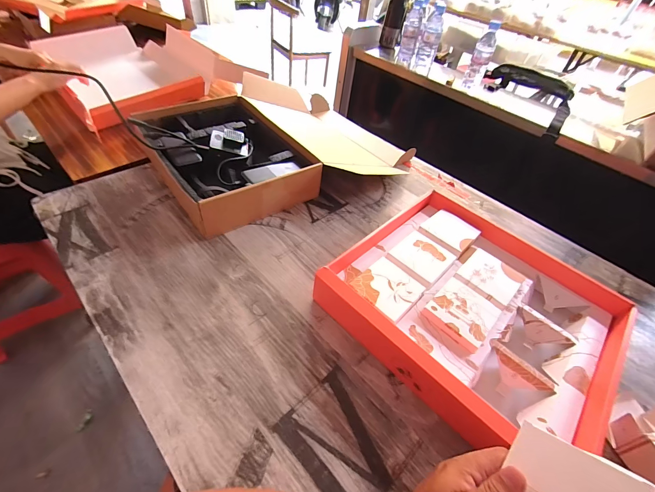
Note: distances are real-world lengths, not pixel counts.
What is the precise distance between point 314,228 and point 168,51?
1.031 meters

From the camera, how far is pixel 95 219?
0.561 m

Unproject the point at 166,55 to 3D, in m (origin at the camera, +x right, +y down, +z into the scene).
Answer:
(-0.595, -0.705, 1.133)

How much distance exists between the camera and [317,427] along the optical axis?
0.369 meters

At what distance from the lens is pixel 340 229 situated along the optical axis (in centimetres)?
61.6

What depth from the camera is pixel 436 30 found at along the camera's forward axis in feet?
3.465

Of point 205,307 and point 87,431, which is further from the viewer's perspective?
point 87,431

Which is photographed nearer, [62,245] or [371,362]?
[371,362]

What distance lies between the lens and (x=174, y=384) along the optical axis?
1.258 feet

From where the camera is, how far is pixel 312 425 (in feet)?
1.209

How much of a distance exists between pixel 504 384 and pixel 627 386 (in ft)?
0.648

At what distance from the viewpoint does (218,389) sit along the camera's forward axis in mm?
387

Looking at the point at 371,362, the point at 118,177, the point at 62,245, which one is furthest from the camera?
the point at 118,177

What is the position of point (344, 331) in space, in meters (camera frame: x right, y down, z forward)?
(0.025, 0.127, 0.458)

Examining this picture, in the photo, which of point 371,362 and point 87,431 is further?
point 87,431

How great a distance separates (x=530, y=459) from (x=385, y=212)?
19.24 inches

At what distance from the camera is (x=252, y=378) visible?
0.401m

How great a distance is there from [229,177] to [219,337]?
1.082 ft

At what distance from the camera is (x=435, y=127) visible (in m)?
1.830

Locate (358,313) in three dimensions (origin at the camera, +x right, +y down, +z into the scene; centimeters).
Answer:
(4.1, 9.2, 41.5)

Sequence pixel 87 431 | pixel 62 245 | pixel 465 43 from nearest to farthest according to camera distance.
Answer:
pixel 62 245
pixel 87 431
pixel 465 43

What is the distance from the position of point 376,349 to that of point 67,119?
96.1 cm

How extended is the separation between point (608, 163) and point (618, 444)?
2.668ft
